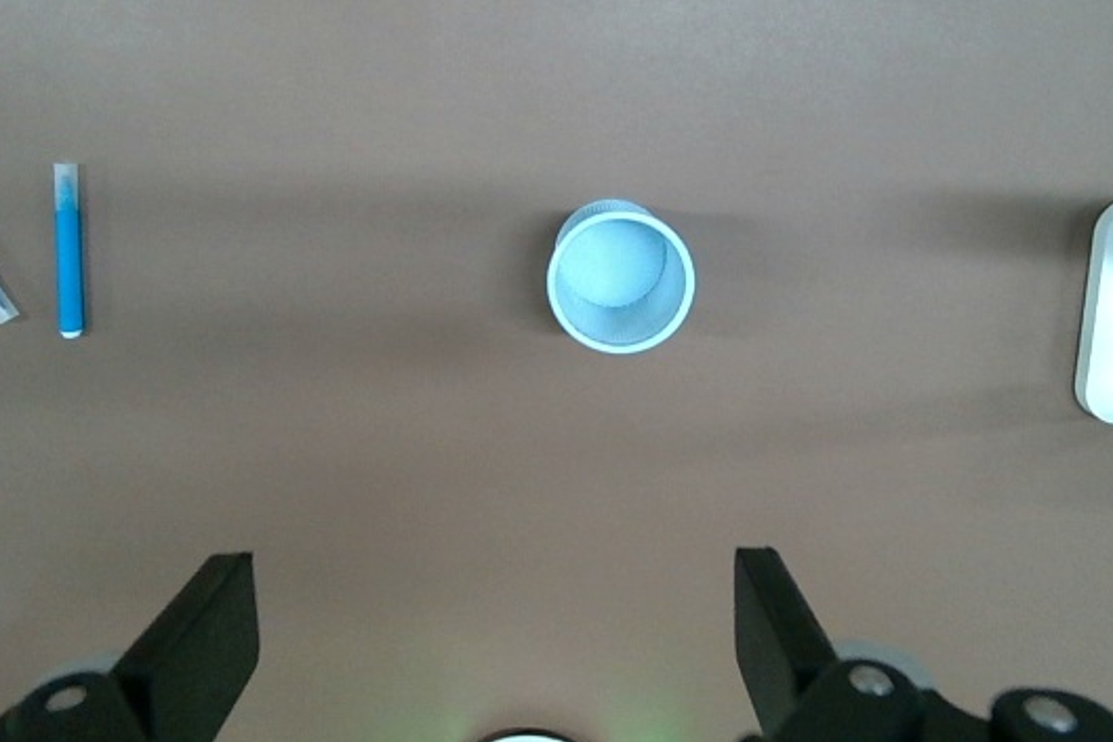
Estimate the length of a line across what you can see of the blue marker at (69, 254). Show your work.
True span ≈ 13.0 cm
Opposite edges: (66, 162), (73, 337)
Span in pixels = sqrt((73 - 66)^2 + (337 - 162)^2) = 175 px
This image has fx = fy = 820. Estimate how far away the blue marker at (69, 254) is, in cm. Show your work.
Distance = focal length * true span / span in pixels = 820 * 13.0 / 175 = 60.9 cm
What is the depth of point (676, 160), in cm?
57.6
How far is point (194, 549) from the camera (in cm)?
65.8
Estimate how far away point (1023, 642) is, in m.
0.652
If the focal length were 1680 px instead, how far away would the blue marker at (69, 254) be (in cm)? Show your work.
Distance = focal length * true span / span in pixels = 1680 * 13.0 / 175 = 124.8 cm
